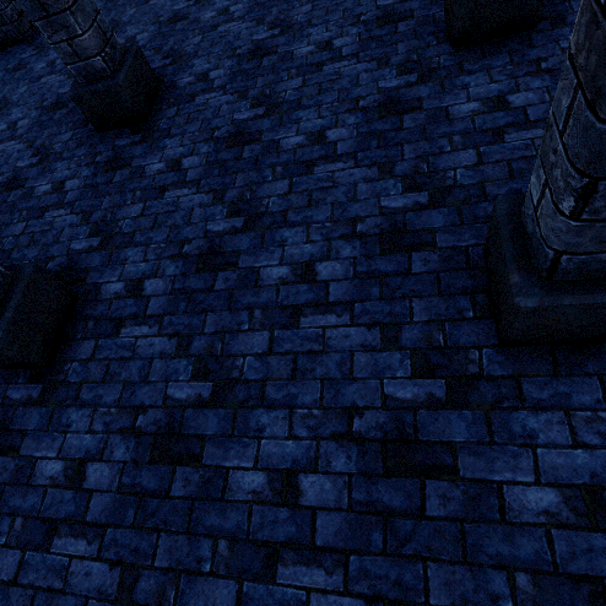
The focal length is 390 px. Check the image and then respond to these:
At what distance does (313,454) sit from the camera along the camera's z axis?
88.3 inches

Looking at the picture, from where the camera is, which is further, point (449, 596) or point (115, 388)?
point (115, 388)

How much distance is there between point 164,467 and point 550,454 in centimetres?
220

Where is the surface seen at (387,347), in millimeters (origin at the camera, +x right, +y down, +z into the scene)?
(526, 291, 2474)

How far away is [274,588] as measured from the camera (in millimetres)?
1935

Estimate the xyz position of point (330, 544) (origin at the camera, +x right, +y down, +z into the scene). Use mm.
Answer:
(142, 1269, 1979)

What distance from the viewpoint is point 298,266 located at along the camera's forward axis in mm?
2996

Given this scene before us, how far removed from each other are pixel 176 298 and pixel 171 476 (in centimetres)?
137

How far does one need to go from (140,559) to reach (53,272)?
277 cm

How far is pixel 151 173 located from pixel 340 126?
1.98 meters

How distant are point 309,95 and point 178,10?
11.7ft

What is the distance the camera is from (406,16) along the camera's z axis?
436cm

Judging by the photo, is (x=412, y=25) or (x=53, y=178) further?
(x=53, y=178)

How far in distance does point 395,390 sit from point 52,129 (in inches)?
220

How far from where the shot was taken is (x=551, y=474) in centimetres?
191

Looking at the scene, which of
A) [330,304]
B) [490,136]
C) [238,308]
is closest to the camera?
[330,304]

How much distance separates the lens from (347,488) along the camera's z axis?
210 cm

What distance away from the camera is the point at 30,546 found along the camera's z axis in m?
2.38

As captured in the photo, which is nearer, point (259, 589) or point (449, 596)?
point (449, 596)

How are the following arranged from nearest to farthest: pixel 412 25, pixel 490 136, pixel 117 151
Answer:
pixel 490 136 < pixel 412 25 < pixel 117 151

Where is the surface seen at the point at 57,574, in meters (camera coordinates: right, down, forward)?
(-1.49, 1.65, 2.24)

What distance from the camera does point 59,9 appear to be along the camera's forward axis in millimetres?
3838

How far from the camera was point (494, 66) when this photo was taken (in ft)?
11.8
